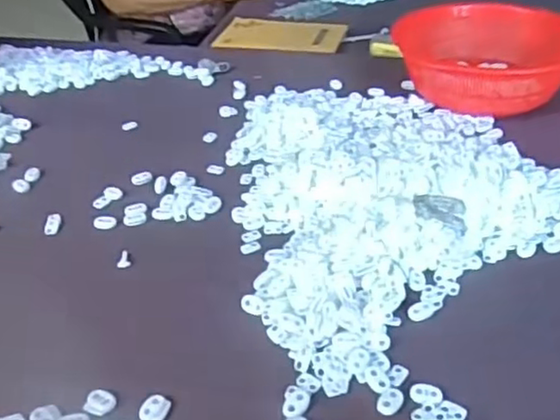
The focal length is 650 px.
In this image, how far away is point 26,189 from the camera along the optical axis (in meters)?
0.726

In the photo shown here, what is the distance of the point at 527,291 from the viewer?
1.837 feet

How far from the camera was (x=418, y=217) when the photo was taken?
592 mm

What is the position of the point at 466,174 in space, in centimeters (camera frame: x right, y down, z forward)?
(18.1, -3.5, 62.7)

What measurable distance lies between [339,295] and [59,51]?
2.348 feet

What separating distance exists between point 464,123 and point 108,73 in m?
0.528

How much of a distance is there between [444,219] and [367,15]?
2.415 feet

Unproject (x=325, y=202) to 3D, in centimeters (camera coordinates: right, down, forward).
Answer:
(4.5, -0.7, 64.8)

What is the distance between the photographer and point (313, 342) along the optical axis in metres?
0.503

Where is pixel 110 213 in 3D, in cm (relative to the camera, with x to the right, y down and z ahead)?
(-17.7, 0.3, 67.9)

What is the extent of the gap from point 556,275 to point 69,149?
1.855 feet

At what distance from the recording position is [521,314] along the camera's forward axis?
53.5cm

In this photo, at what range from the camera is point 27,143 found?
819 millimetres

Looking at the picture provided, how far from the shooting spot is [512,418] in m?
0.446

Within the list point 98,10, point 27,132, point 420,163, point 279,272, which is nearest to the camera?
point 279,272

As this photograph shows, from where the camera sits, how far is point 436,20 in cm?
84.5

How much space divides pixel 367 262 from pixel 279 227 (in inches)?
4.26

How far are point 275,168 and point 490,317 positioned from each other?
11.30 inches

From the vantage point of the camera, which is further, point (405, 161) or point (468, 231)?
point (405, 161)

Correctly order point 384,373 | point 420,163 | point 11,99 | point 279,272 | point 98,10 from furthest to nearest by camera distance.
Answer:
point 98,10 → point 11,99 → point 420,163 → point 279,272 → point 384,373

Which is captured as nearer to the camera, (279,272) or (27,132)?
(279,272)

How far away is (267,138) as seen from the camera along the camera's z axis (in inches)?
30.51
